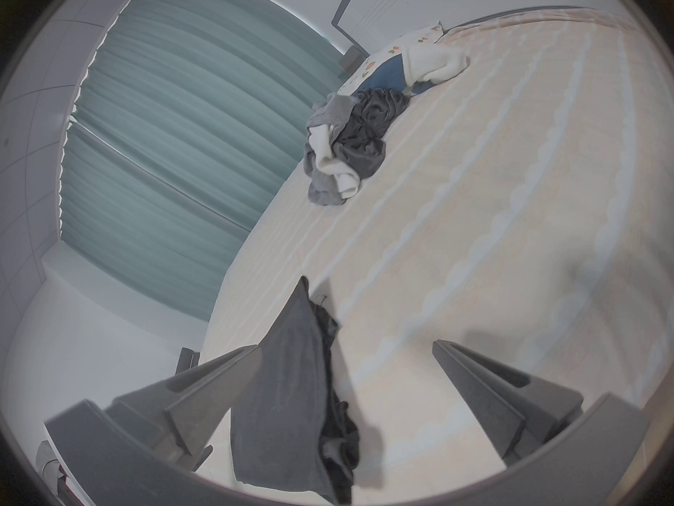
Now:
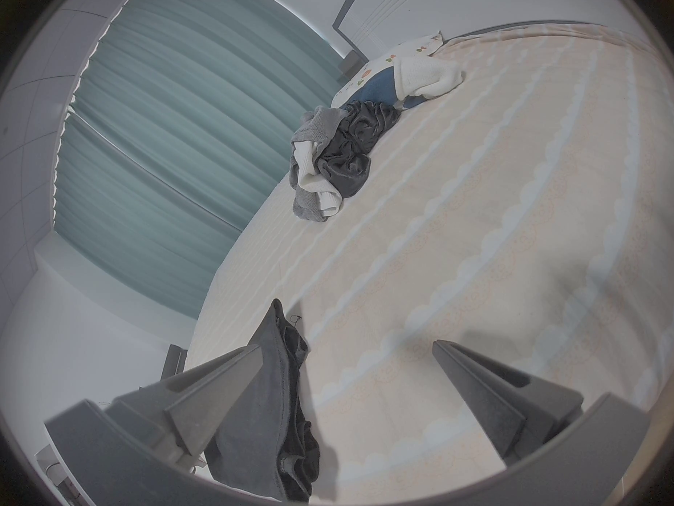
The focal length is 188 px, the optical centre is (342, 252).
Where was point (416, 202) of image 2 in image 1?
[439, 172]
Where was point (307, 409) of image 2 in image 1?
[343, 388]
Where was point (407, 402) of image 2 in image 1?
hidden
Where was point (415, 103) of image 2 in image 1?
[424, 88]
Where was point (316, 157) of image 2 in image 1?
[332, 141]
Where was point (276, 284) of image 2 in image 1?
[295, 269]
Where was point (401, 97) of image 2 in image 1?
[410, 83]
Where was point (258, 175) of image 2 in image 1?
[264, 174]
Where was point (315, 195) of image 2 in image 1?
[332, 177]
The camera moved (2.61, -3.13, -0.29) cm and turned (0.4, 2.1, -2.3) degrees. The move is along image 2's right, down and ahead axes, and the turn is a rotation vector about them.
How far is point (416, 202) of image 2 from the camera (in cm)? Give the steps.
In image 1: (439, 172)
Lens distortion: too large to triangulate
Depth ≈ 20.4 cm
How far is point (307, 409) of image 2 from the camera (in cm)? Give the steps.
In image 1: (343, 388)
Lens distortion: too large to triangulate
Depth ≈ 16.3 cm
